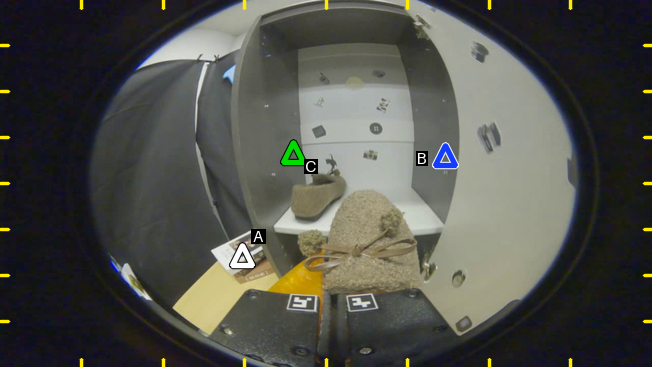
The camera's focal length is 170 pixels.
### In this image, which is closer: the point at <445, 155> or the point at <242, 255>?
The point at <445, 155>

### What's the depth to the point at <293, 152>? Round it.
17 inches

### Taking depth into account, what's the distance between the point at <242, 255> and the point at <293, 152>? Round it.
17 inches

